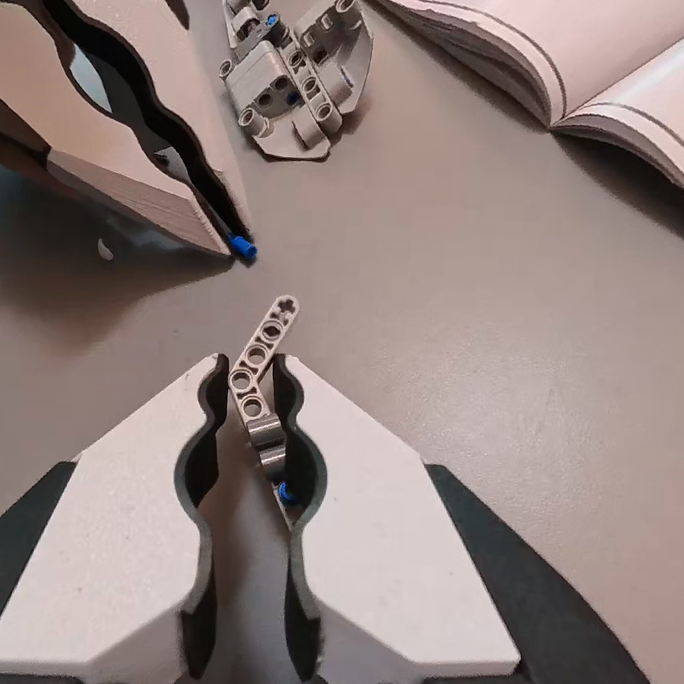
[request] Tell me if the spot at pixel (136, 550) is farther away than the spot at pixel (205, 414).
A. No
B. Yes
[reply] A. No
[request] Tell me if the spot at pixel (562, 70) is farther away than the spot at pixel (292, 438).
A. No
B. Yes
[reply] B. Yes
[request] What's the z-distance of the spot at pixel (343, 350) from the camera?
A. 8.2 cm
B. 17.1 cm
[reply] B. 17.1 cm
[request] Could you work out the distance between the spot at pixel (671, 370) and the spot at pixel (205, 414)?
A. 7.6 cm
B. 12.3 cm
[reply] B. 12.3 cm
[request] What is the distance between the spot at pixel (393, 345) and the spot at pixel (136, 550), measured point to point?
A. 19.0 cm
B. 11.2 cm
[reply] B. 11.2 cm
